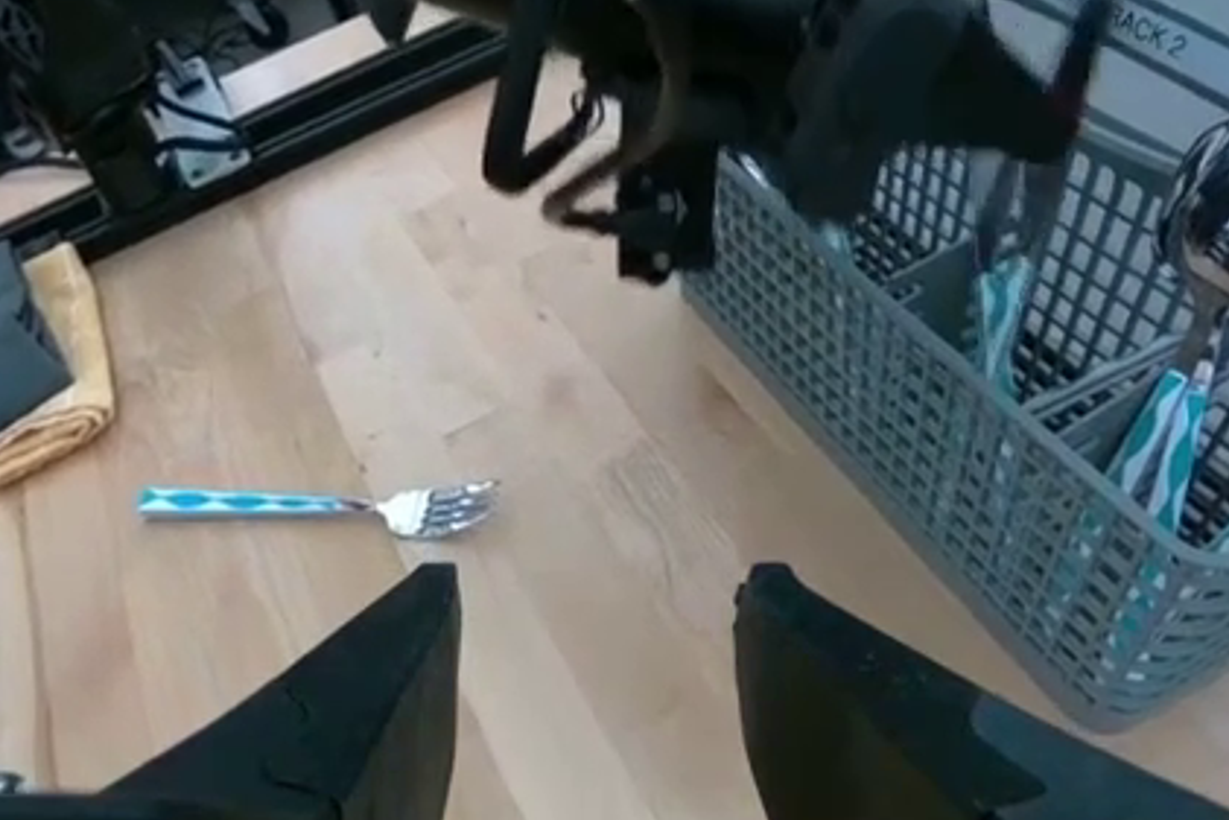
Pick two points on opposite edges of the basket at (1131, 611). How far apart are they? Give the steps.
True size ≈ 18.8 cm
Edge pixels: (1061, 211), (1061, 707)
Apparent size = 707 - 211 = 496 px
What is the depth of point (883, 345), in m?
0.352
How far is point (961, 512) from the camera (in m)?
0.356
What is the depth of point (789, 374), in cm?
44.7
